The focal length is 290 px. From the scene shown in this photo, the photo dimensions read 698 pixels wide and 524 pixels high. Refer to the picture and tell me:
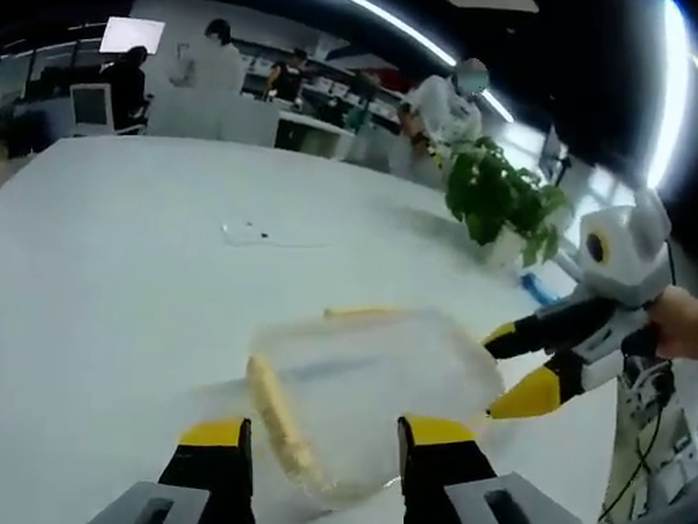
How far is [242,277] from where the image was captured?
0.29m

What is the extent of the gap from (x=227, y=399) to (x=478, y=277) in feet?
1.80

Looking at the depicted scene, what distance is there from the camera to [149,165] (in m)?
0.46

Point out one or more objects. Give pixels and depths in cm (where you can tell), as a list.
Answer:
- yellow latch [282, 424]: 10.5 cm
- white table [88, 312]: 16.5 cm
- potted plant [500, 205]: 59.0 cm
- clear plastic container [358, 384]

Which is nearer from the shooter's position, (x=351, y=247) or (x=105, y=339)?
(x=105, y=339)

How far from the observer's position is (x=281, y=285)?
0.996 ft

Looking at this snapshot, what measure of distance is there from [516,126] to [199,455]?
6073 mm

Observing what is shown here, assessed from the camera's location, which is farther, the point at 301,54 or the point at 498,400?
the point at 301,54

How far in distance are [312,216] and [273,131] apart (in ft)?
1.97

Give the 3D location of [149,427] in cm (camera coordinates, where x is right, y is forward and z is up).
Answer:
(-12.6, 12.6, -10.3)

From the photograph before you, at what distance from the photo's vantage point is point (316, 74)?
4.08 m

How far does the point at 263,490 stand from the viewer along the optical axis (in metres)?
0.13

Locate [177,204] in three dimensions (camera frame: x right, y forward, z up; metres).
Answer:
(-0.253, 0.368, 0.091)

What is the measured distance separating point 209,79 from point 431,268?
1991mm

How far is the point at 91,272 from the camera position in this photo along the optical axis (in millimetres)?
199

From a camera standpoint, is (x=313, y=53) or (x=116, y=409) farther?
(x=313, y=53)

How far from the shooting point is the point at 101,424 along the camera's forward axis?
10.7cm

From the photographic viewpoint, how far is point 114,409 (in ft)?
0.40
